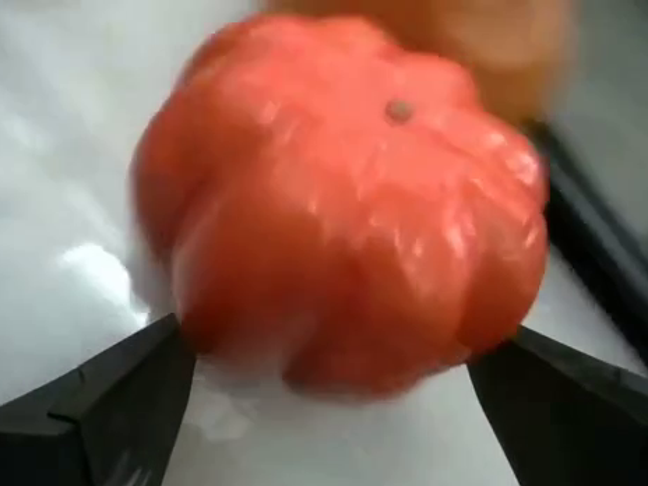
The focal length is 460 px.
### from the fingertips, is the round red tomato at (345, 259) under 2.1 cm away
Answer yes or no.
No.

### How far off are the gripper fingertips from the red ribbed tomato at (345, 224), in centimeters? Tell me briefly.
The red ribbed tomato at (345, 224) is located 4.7 cm from the end effector's fingertips.

